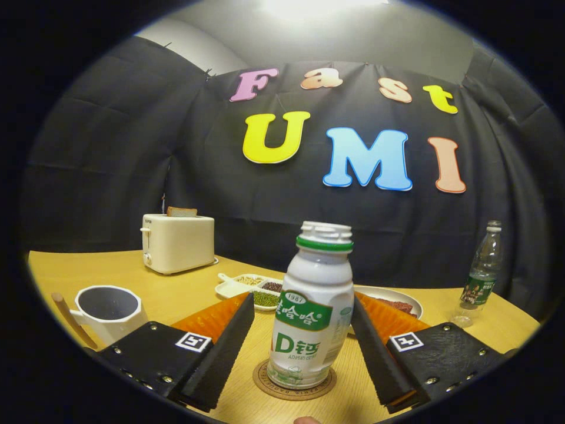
The image puts the white yogurt-drink bottle at 311,308 at a depth of 9.7 cm.
The vector from point 185,100 to the white yogurt-drink bottle at 311,308 has a length of 135.1 cm.
Measured point to point, point 143,187 and point 212,222 are 60.8 cm apart.
Measured from the camera, point 212,222 is 52.9 cm away.
The camera's distance to point 143,187 comes out to 79.6 cm.
The image puts point 194,218 at a depth of 47.1 cm.
A straight line from point 445,283 to point 185,118 would be 162.1 cm long.
Given point 185,100 and point 445,283, the farther one from the lens is point 185,100.
